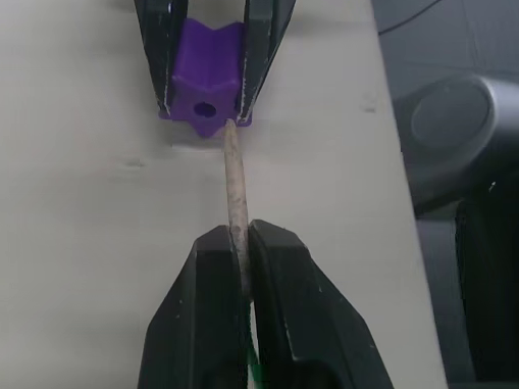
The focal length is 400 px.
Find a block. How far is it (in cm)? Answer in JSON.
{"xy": [207, 85], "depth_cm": 12.4}
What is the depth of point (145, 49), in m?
0.122
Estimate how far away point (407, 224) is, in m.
0.138
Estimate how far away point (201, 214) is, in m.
0.138
